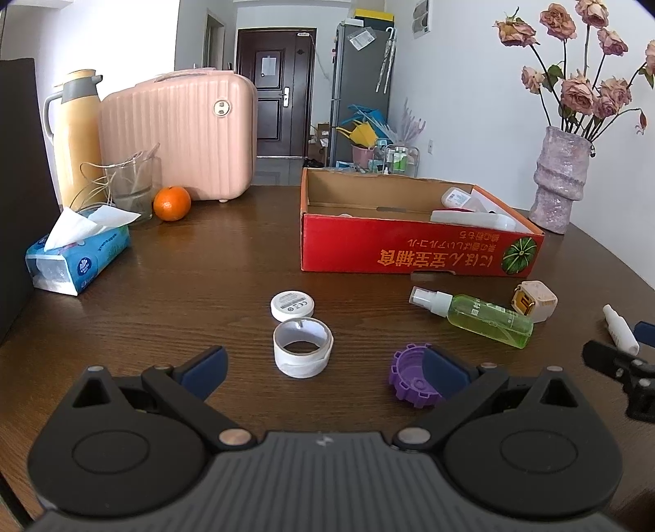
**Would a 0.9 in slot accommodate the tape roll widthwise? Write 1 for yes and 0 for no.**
0

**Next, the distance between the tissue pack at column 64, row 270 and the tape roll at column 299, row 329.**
about 11 in

